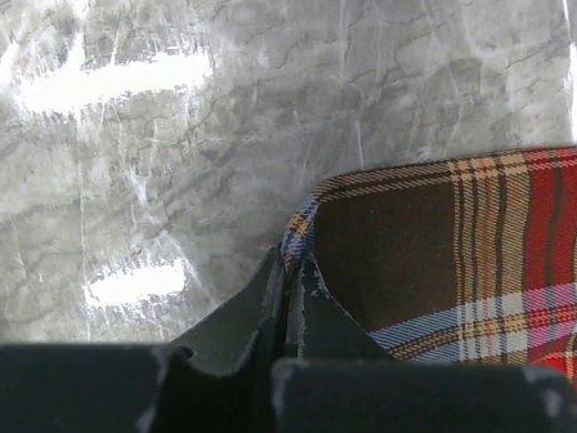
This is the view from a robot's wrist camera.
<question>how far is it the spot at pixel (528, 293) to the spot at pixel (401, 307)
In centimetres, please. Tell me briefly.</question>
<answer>Around 4.2 centimeters.</answer>
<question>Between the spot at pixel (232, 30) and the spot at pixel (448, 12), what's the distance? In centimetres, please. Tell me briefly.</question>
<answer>roughly 5.9 centimeters</answer>
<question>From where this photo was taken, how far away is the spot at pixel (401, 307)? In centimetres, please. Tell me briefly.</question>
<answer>Its depth is about 15.8 centimeters.</answer>
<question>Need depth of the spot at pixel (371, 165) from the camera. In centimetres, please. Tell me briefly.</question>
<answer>Looks like 14.7 centimeters.</answer>
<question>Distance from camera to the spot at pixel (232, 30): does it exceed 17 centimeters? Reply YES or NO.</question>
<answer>NO</answer>
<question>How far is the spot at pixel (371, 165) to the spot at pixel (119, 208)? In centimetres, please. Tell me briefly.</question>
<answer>Just about 7.4 centimeters.</answer>
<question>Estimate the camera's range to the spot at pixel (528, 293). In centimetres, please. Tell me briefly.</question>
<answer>15.9 centimeters.</answer>
